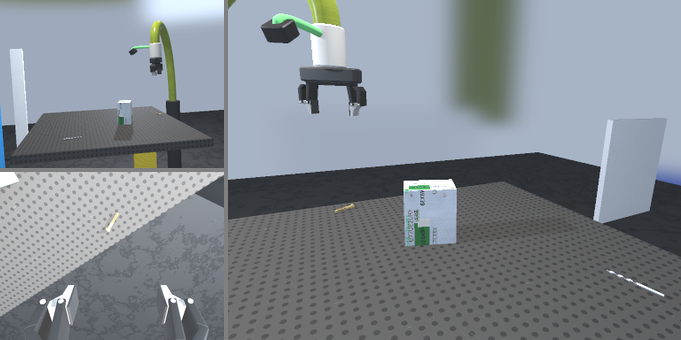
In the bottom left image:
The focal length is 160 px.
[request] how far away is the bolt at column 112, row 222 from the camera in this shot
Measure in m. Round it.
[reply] 0.34
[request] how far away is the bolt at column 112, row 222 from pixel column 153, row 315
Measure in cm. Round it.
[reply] 183
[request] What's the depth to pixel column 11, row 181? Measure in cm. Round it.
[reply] 28
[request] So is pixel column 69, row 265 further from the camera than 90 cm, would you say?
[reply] Nope.
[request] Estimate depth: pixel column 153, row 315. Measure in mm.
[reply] 1911
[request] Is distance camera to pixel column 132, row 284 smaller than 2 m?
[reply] Yep.
